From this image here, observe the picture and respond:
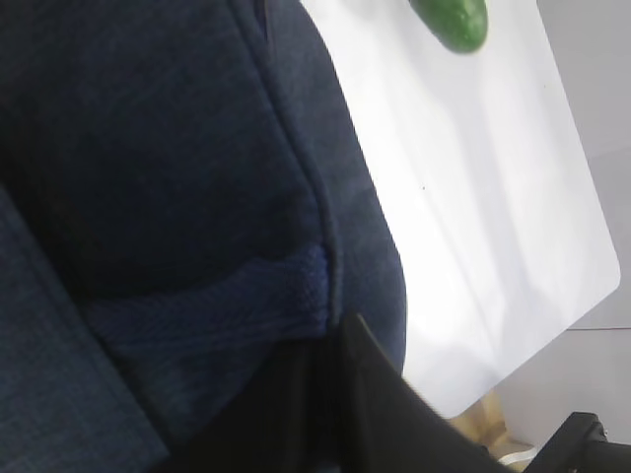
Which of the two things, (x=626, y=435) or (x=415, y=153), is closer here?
(x=415, y=153)

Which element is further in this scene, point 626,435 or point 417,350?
point 626,435

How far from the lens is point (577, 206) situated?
0.616 metres

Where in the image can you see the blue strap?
(216,306)

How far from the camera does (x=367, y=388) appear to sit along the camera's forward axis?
83 mm

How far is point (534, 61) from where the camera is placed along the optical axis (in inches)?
24.60

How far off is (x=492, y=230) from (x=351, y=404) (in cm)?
45.9

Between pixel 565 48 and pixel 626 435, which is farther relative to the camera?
pixel 626 435

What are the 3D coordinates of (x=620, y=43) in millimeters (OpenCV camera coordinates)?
(452, -262, 725)

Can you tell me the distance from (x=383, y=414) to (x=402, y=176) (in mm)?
378

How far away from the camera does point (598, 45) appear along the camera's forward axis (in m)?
0.728

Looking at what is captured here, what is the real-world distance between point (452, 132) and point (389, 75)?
0.302 feet

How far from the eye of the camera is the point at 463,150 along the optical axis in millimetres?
501

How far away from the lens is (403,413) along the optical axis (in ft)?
0.246

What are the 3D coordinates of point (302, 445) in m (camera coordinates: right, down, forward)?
(-0.002, 0.032, 0.070)

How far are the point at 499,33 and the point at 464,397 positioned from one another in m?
0.420

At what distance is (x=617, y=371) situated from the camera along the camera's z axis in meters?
1.063

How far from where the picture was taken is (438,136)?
18.94 inches
